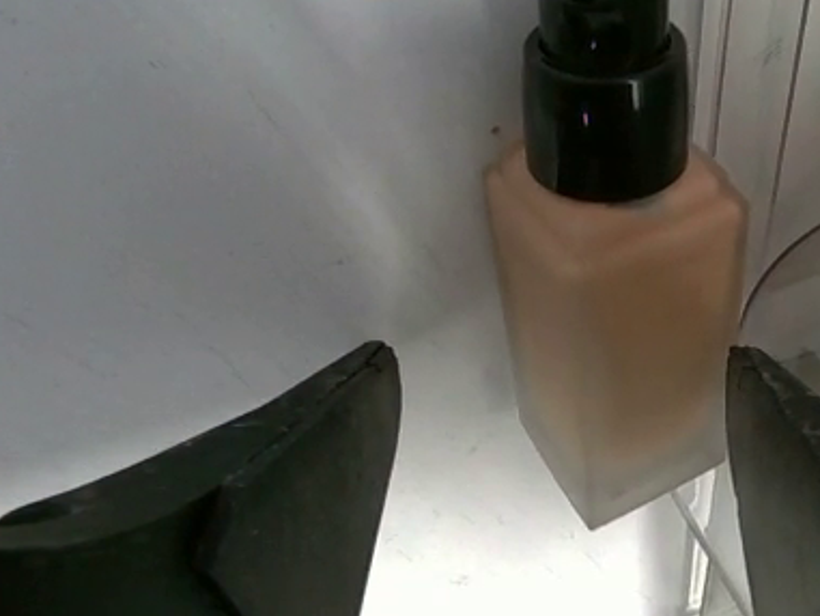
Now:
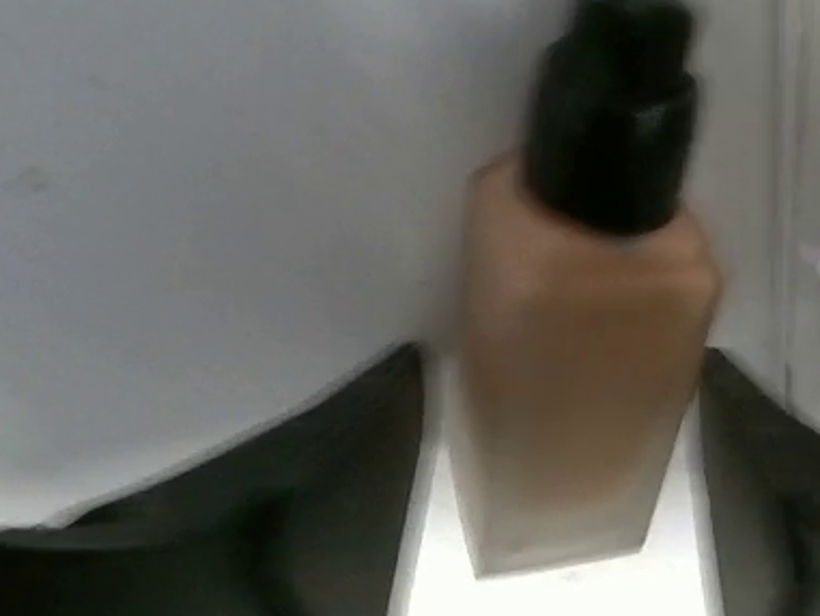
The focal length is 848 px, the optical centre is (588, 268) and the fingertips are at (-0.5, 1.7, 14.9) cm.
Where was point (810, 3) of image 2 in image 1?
[730, 19]
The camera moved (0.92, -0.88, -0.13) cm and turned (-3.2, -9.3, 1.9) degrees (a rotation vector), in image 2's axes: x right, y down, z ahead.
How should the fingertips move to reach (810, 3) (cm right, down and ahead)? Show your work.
Match in image 1: (730, 19)
Lens distortion: small
Corrected for the turn = (730, 19) rotated by (3.2, 9.3, -1.9) degrees = (871, -52)
Shift in x = 871 − 810 = 61 px
Pixels from centre = 871 − 588 = 283 px
Depth = (focal length × move right − pixels from centre × move ahead) ÷ shift = (848 × 0.92 − 283 × (-0.13)) ÷ 61 = (780.16 − (-36.79)) ÷ 61 = 816.95 ÷ 61 = 13.4 cm
Right of the camera = (x − centre x) × depth ÷ focal length = (810 − 588) × 13.4 ÷ 848 = 3.5 cm
Down from the camera = (y − centre y) × depth ÷ focal length = (3 − 268) × 13.4 ÷ 848 = -4.2 cm
From the fingertips = (right, down, depth) − fingertips = (3.5, -4.2, 13.4) − (-0.5, 1.7, 14.9) = (4.0, -5.9, -1.5) cm
If I closed now, would that point be between the fingertips? no
